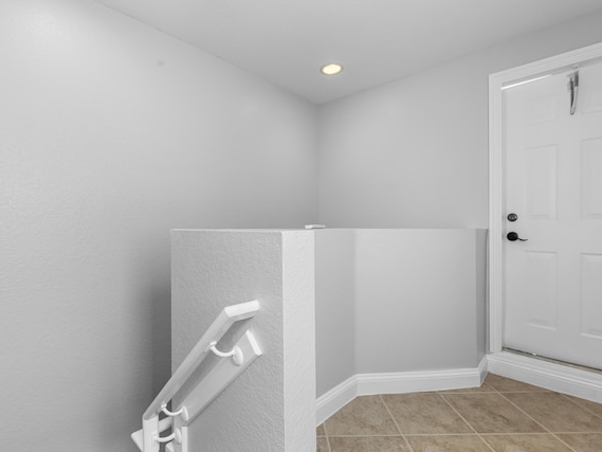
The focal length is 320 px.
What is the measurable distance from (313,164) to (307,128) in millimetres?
354

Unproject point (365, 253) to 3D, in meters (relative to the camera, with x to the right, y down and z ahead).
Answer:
(0.41, 0.18, 2.07)

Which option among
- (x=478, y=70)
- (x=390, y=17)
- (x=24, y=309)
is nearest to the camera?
(x=24, y=309)

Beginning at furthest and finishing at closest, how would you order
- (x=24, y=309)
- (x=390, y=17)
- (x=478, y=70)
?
1. (x=478, y=70)
2. (x=390, y=17)
3. (x=24, y=309)

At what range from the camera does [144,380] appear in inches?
75.1

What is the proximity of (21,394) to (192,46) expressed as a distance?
2226mm

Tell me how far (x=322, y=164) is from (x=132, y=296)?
2117mm

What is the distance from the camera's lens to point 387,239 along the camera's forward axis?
82.3 inches

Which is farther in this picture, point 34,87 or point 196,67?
point 196,67

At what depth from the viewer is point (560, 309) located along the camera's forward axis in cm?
214

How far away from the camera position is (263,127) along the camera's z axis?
270 centimetres

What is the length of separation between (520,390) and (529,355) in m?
0.28

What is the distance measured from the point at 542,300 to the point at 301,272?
2.03m

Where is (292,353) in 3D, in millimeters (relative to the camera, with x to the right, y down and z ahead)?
(-28, 394, 999)

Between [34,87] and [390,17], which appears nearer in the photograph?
[34,87]

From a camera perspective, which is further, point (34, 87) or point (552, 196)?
point (552, 196)

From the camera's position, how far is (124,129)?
1843 mm

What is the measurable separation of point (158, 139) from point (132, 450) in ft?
6.12

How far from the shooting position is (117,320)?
70.7 inches

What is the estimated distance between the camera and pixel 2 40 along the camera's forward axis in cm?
143

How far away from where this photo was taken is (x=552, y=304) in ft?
7.11

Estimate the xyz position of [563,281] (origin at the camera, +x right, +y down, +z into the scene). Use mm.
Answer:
(1682, 354, 2124)

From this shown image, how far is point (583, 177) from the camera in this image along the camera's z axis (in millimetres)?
2033
